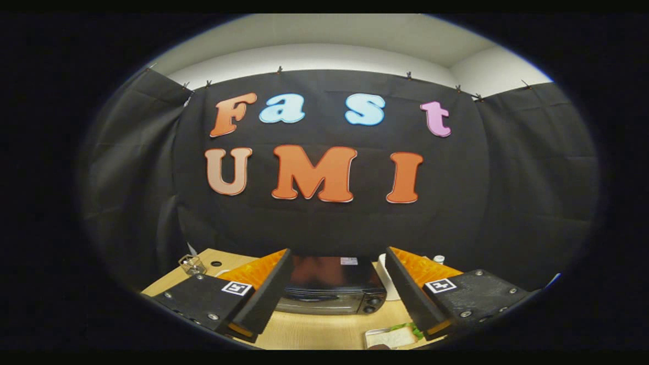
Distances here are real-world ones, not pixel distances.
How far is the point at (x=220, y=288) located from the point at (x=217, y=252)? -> ~99.8 centimetres
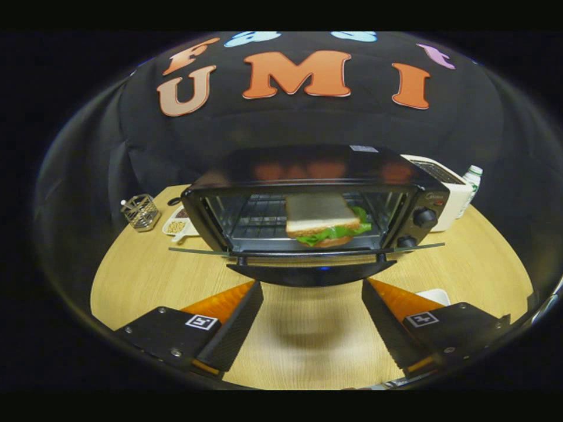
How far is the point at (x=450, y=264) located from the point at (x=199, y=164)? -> ~87.9 centimetres
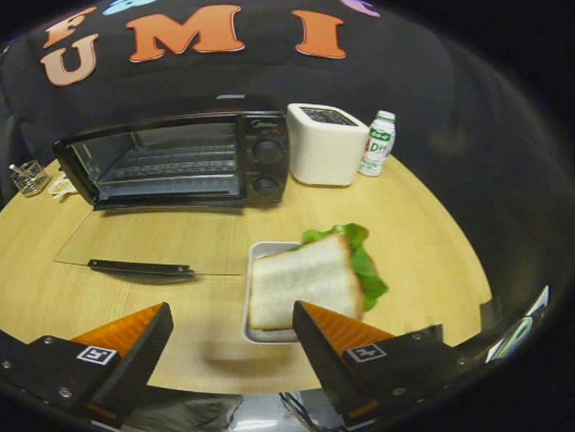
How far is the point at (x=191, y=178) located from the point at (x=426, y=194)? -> ~50.6 centimetres
